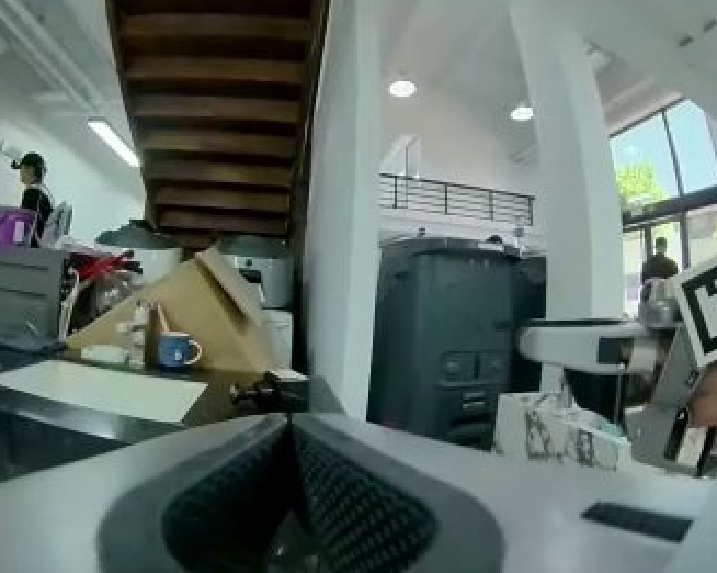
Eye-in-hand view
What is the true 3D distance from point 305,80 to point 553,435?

Around 2.07 m, point to point.

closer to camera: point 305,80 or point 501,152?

It's point 305,80.

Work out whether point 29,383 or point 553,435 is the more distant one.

It's point 553,435.

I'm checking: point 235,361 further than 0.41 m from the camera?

yes

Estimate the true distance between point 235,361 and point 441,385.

0.77 m

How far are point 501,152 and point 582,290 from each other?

Straight line: 5.36 m.

